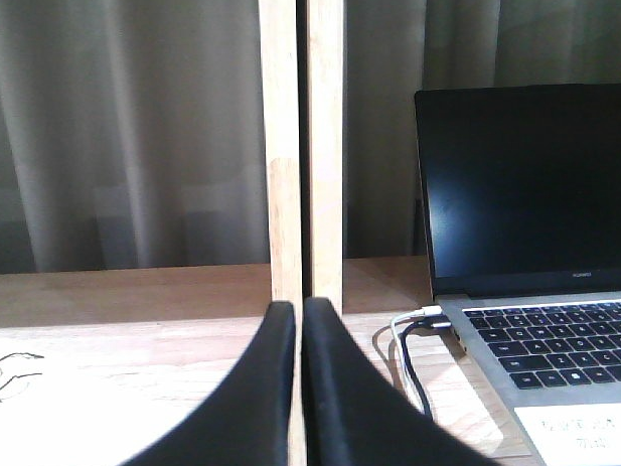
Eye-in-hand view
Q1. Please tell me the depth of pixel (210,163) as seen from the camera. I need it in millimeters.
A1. It's roughly 634 mm from the lens.

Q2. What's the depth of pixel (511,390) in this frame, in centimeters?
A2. Estimated at 37.5 cm.

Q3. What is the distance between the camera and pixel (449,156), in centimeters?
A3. Approximately 51.6 cm.

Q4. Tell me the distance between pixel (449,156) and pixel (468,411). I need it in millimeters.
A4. About 254 mm.

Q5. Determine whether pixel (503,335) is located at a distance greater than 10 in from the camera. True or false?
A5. True

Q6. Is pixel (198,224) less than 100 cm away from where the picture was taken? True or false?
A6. True

